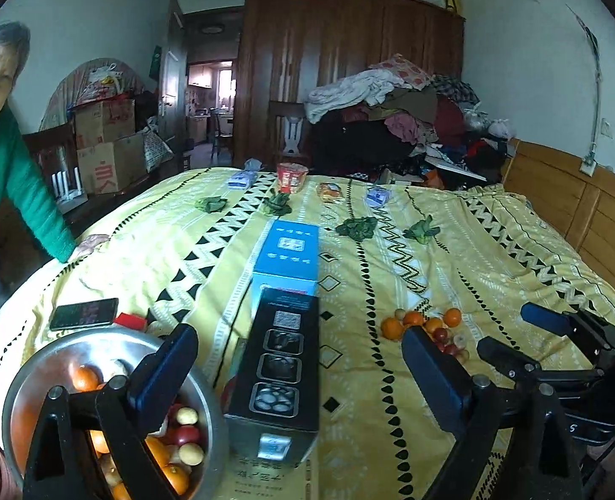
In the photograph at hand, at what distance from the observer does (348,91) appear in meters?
1.447

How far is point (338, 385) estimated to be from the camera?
343 millimetres

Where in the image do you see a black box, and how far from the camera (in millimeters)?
(282, 375), 212 millimeters

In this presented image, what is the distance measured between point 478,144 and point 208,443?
183.4 cm

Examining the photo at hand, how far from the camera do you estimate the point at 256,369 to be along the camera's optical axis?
0.698 feet

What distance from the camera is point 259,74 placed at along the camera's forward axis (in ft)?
5.793

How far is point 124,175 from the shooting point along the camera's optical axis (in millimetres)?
1345

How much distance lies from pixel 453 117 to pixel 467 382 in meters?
1.859

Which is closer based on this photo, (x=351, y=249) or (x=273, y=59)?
(x=351, y=249)

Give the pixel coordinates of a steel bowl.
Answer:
(28, 379)

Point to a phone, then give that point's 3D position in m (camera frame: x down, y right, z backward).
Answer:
(85, 313), at (0.122, -0.428, -0.356)

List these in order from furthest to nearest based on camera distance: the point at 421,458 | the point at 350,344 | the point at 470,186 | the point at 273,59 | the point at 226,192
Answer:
the point at 273,59 → the point at 470,186 → the point at 226,192 → the point at 350,344 → the point at 421,458

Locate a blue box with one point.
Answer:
(288, 256)

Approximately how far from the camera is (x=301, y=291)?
13.14 inches

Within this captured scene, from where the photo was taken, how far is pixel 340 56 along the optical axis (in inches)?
65.88

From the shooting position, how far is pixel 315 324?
11.22 inches

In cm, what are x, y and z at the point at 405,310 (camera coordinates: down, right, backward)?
(12.9, 21.2, -52.4)

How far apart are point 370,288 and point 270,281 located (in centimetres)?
30.7

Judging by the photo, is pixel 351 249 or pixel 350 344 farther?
pixel 351 249

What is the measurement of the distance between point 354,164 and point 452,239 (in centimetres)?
88.3

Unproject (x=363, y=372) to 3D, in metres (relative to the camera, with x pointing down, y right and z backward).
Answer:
(0.187, 0.087, -0.361)
